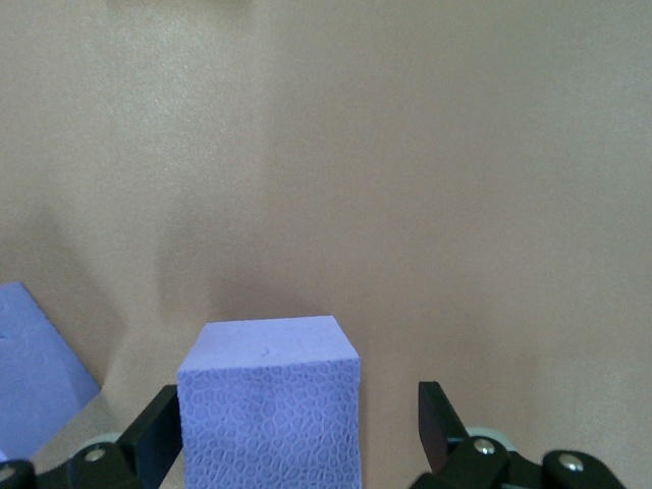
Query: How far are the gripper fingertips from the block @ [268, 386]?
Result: about 4.2 cm
